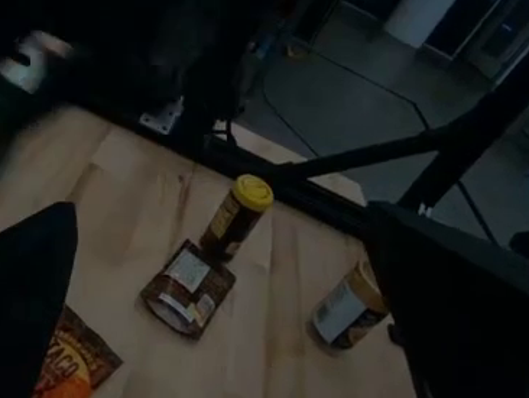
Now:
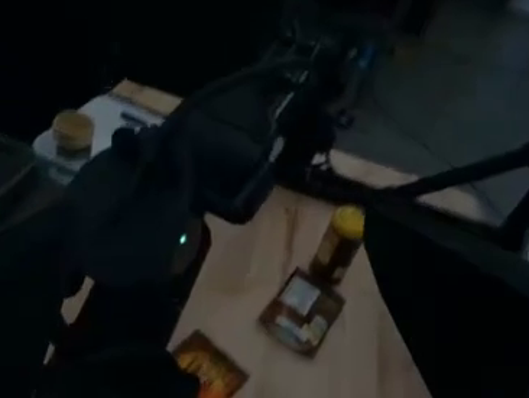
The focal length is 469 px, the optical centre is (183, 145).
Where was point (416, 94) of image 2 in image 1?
[300, 96]
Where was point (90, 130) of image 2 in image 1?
out of view
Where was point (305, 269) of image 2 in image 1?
[196, 243]
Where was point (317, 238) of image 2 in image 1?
[212, 209]
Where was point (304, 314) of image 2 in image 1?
[191, 292]
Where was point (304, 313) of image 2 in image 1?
[191, 290]
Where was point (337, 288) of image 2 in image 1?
[228, 265]
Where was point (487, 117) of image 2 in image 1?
[357, 125]
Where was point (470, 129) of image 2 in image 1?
[342, 134]
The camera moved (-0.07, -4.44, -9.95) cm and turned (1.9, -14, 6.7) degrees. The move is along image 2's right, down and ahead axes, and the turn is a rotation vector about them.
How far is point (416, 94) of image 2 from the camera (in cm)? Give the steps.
Match in image 1: (300, 96)
Lens distortion: small
Corrected for the turn = (300, 96) rotated by (-1.9, 14, -6.7) degrees = (425, 86)
Parallax in x = 425 − 416 = 9 px, too small to triangulate
Estimated depth ≈ 339.0 cm
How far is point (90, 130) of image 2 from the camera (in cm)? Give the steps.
Match in image 1: out of view, so can't triangulate
Estimated depth ≈ 66.4 cm
